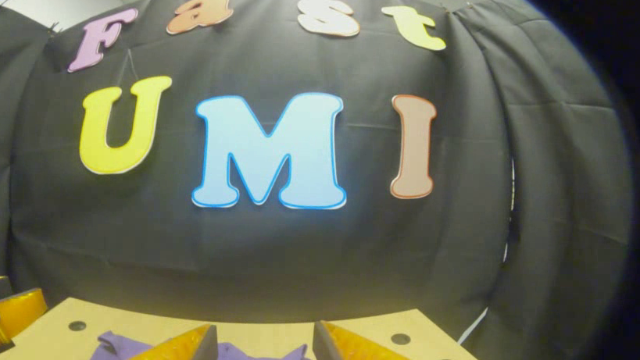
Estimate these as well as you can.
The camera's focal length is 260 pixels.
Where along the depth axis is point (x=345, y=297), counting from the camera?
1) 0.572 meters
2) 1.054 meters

1

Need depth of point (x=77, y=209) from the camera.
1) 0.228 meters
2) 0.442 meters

2

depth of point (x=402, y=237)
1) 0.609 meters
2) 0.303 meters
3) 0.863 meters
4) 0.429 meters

1

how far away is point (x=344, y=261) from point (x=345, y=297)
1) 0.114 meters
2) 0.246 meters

1

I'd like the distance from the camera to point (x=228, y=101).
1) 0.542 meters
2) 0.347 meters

1

